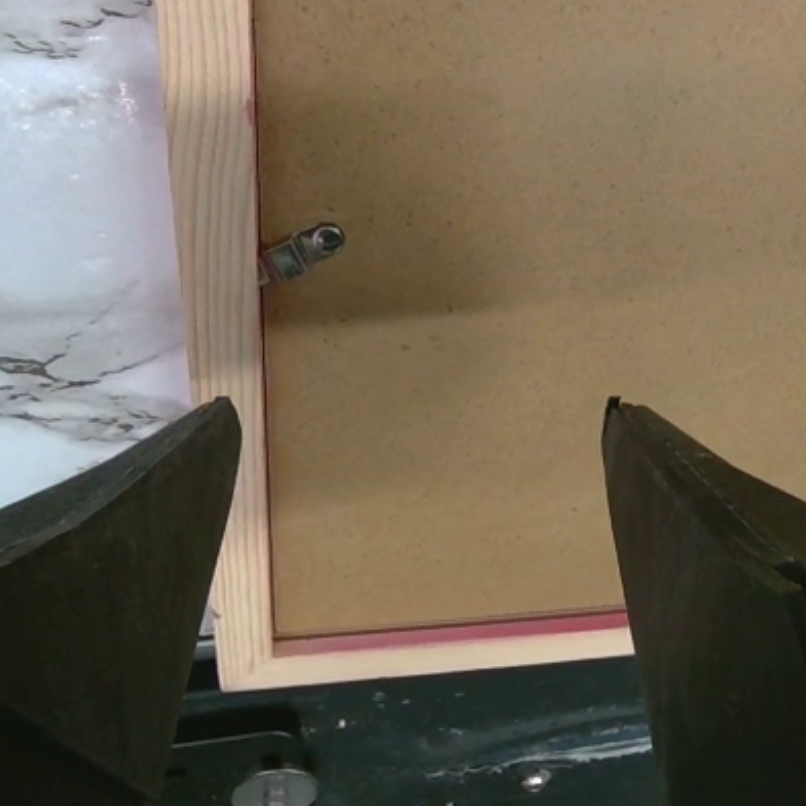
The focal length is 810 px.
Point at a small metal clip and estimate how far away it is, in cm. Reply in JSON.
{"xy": [288, 257], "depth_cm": 17.7}
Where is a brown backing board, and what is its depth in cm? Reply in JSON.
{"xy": [704, 119], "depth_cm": 17.8}
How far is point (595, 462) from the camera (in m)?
0.227
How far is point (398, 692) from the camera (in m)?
0.270
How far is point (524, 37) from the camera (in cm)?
16.1
